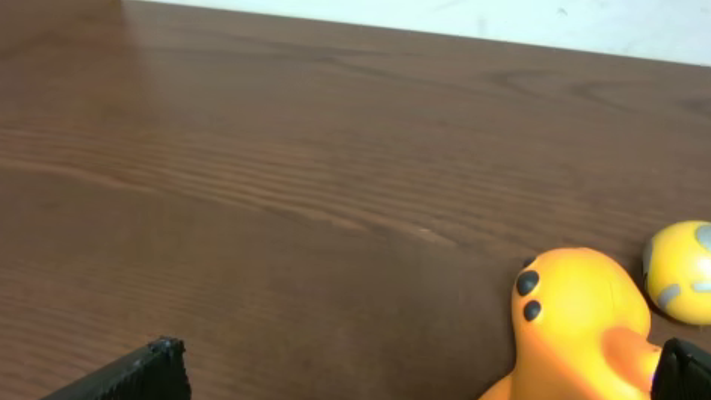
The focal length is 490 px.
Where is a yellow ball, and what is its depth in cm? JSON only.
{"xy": [698, 258], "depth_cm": 25.5}
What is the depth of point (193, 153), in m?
0.40
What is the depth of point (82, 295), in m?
0.29
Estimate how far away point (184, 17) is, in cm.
62.2
